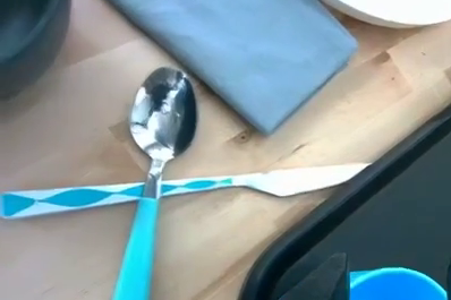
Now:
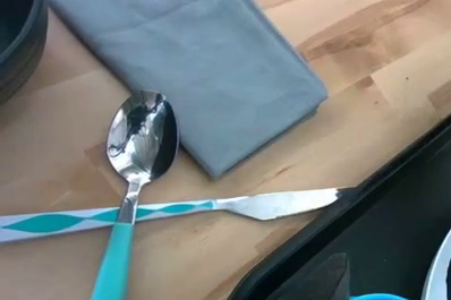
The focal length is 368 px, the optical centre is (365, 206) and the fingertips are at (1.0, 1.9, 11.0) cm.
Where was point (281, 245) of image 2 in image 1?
[298, 221]
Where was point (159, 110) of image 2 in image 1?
[180, 87]
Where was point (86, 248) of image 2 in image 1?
[115, 221]
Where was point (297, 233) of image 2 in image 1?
[313, 210]
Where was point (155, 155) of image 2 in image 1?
[178, 132]
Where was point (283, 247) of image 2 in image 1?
[300, 223]
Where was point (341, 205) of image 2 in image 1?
[356, 183]
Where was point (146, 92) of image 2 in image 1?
[168, 69]
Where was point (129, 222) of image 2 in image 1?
[154, 197]
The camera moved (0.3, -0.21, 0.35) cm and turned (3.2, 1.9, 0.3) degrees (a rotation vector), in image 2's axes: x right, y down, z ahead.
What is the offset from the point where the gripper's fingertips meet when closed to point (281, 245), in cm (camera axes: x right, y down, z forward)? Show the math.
In image 1: (298, 221)
Lens distortion: small
Corrected for the turn = (298, 221) rotated by (-3.2, -1.9, -0.3) degrees = (285, 242)
Parallax in x = 285 − 281 = 4 px, too small to triangulate
Depth by eye ≈ 25.2 cm
Right of the camera = (x − centre x) × depth / focal length = (281 − 365) × 25.2 / 368 = -5.8 cm
Down from the camera = (y − centre y) × depth / focal length = (245 − 206) × 25.2 / 368 = 2.7 cm
From the fingertips = (right, down, depth) − fingertips = (-5.8, 2.7, 25.2) − (1.0, 1.9, 11.0) = (-6.8, 0.8, 14.2) cm
Between the fingers? no
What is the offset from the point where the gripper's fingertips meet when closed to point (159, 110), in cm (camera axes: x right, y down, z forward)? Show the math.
In image 1: (180, 87)
Lens distortion: small
Corrected for the turn = (180, 87) rotated by (-3.2, -1.9, -0.3) degrees = (167, 108)
Parallax in x = 167 − 159 = 8 px, too small to triangulate
Depth by eye ≈ 22.8 cm
Right of the camera = (x − centre x) × depth / focal length = (159 − 365) × 22.8 / 368 = -12.8 cm
Down from the camera = (y − centre y) × depth / focal length = (110 − 206) × 22.8 / 368 = -5.9 cm
From the fingertips = (right, down, depth) − fingertips = (-12.8, -5.9, 22.8) − (1.0, 1.9, 11.0) = (-13.8, -7.8, 11.8) cm
Between the fingers? no
